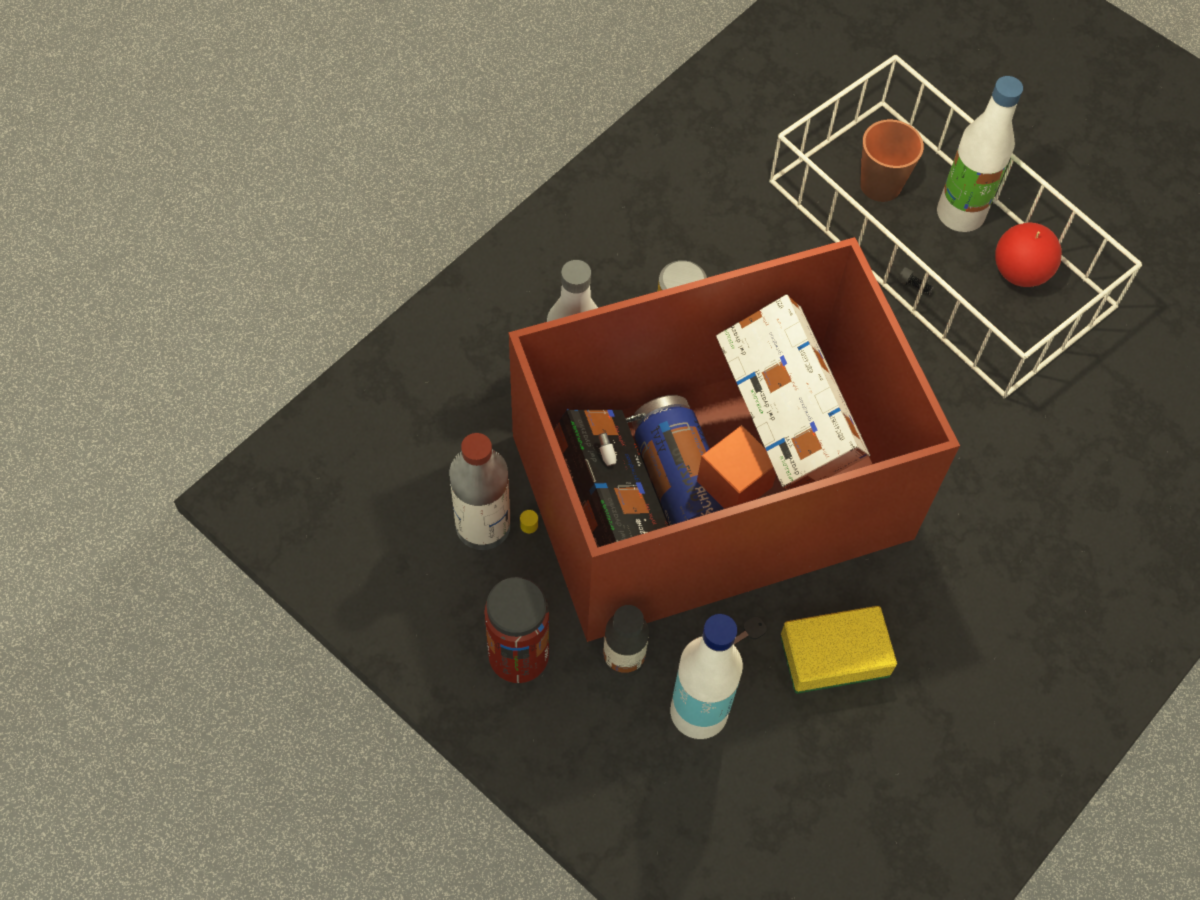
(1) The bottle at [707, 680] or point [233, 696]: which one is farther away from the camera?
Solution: Point [233, 696]
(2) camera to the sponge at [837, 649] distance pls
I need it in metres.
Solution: 1.65 meters
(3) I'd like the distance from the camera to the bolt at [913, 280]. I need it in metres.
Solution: 1.89 meters
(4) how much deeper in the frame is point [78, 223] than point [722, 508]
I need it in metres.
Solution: 1.31 meters
